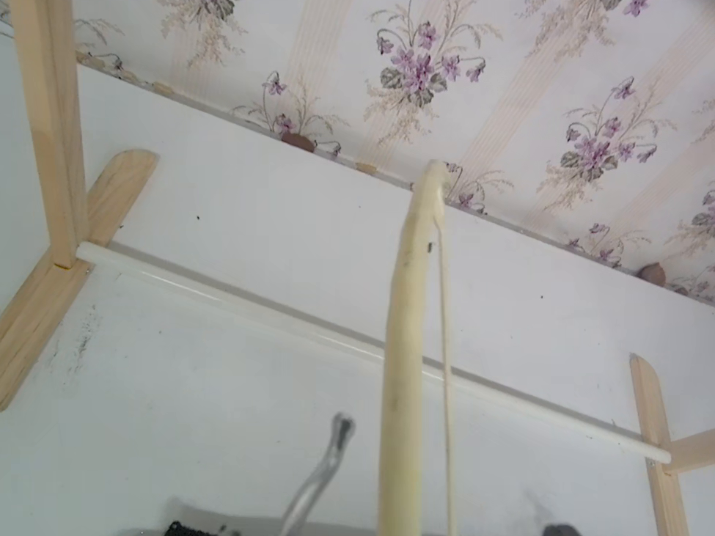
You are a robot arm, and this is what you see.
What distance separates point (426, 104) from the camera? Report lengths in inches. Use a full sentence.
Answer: The distance from the camera to point (426, 104) is 21 in.
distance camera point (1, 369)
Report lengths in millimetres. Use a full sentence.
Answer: The estimated depth of point (1, 369) from the camera is 341 mm.
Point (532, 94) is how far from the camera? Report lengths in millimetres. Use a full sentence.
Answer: The z-distance from the camera to point (532, 94) is 516 mm.
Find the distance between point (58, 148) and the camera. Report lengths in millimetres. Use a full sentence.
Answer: The depth of point (58, 148) is 298 mm.
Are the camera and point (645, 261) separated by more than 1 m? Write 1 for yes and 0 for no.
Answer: 0
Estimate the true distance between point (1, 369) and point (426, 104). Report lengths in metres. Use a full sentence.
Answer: Measured in 3D, the distance from point (1, 369) to point (426, 104) is 0.43 m.
